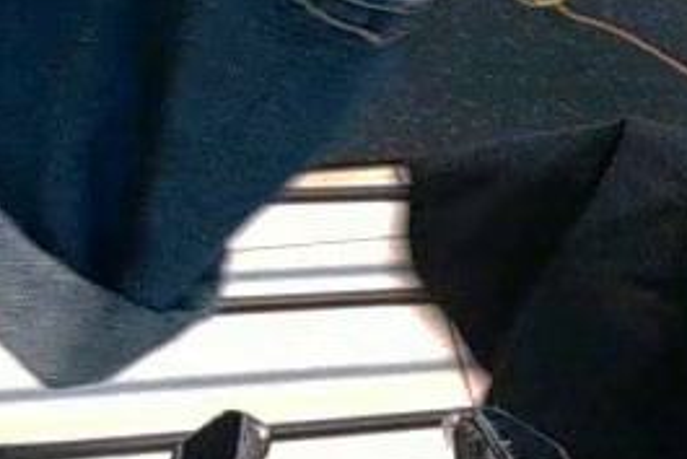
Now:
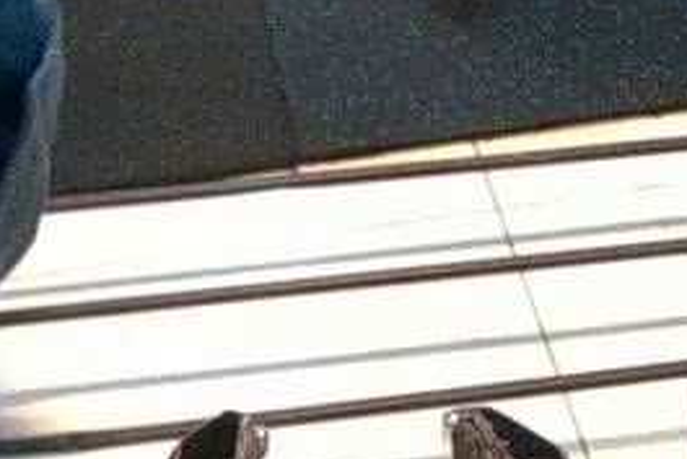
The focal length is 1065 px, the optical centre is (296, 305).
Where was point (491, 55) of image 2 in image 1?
[411, 84]
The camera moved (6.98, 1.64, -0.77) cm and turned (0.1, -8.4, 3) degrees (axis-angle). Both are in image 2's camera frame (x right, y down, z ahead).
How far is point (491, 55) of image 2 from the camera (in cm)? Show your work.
Match in image 1: (411, 84)
Lens distortion: small
Corrected for the turn = (411, 84) rotated by (-0.1, 8.4, -3) degrees = (560, 70)
Parallax in x = 560 - 491 = 69 px
Pixels from centre = 560 - 296 = 264 px
Depth = (focal length · move right - pixels from centre · move ahead) / parallax = (1065 · 6.98 - 264 · (-0.77)) / 69 = (7433.7 - (-203.28)) / 69 = 7636.98 / 69 = 110.7 cm
